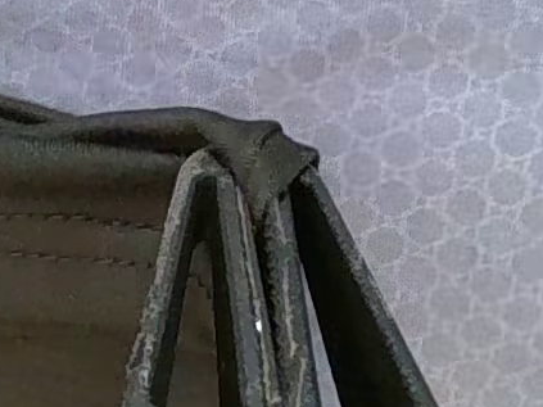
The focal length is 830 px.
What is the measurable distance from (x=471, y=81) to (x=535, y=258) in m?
0.040

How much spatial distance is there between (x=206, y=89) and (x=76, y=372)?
6.5 centimetres

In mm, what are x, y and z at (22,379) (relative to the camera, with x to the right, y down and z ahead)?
(-52, 36, 168)

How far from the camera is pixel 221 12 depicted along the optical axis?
177mm

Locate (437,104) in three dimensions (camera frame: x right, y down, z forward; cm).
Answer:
(3.4, -2.1, 18.0)

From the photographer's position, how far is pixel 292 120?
180 millimetres

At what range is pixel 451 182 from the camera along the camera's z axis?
7.13 inches

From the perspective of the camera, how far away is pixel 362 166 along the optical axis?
18.1cm

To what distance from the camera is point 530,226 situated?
181 millimetres

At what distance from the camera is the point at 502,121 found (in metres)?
0.180

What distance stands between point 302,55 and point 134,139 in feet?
0.140

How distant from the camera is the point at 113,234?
0.530ft

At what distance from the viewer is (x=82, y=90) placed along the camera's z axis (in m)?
0.177

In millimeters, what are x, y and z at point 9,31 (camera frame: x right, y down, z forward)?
(-58, -38, 176)

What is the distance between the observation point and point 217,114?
6.63 inches
